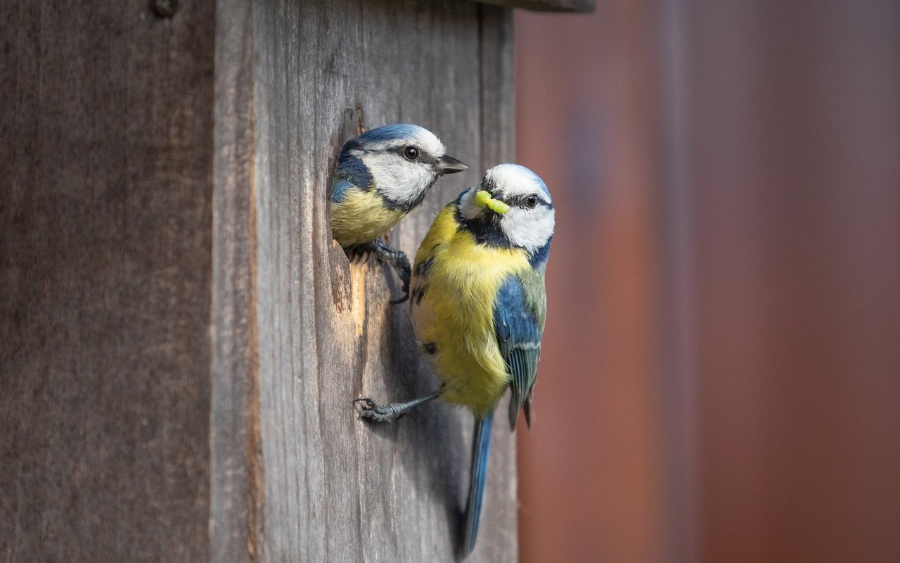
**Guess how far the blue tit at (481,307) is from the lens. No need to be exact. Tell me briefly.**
Roughly 43 centimetres.

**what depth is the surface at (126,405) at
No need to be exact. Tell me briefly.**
Roughly 36 centimetres.

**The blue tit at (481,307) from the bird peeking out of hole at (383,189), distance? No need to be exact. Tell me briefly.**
About 5 centimetres, straight-line.

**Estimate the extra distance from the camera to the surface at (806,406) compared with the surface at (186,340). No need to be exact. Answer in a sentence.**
The surface at (806,406) is 16 centimetres farther back.

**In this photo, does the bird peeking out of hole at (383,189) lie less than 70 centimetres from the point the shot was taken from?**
Yep.

